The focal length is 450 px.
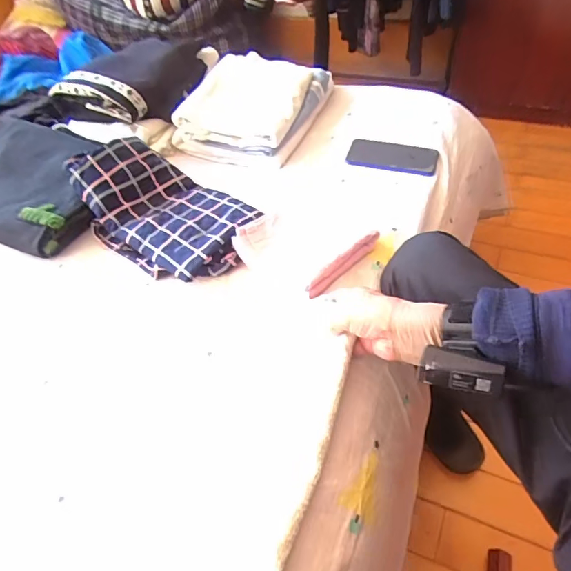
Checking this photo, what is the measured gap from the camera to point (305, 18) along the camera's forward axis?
195.8 centimetres

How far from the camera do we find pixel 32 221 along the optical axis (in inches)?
29.29

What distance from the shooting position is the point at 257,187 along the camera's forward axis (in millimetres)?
932

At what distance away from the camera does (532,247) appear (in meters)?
1.245

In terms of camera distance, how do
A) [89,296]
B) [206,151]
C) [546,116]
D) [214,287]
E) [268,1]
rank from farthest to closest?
[268,1] → [546,116] → [206,151] → [89,296] → [214,287]

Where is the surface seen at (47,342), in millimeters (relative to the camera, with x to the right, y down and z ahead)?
(-378, 90, 714)

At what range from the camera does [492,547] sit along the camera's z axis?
2.411ft

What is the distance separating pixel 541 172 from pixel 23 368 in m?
1.489

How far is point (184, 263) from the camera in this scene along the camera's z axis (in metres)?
0.668

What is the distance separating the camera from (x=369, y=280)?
0.634 m

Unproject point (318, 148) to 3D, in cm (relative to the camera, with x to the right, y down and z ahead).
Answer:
(6.6, -27.5, 90.5)

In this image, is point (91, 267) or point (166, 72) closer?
point (91, 267)

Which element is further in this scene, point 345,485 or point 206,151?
point 206,151

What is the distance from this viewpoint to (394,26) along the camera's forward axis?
5.954 feet

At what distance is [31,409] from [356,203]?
69.4cm

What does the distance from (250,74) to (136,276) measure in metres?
0.684

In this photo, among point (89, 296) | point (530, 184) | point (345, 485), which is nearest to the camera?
point (345, 485)

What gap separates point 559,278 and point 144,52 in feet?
3.999

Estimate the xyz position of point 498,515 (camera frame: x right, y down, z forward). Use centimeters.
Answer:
(36.3, 39.3, 77.0)

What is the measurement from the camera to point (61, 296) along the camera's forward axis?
29.42 inches

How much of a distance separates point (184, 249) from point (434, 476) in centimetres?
59.8

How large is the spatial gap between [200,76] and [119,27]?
127.5 centimetres

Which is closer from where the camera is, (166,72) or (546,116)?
(166,72)
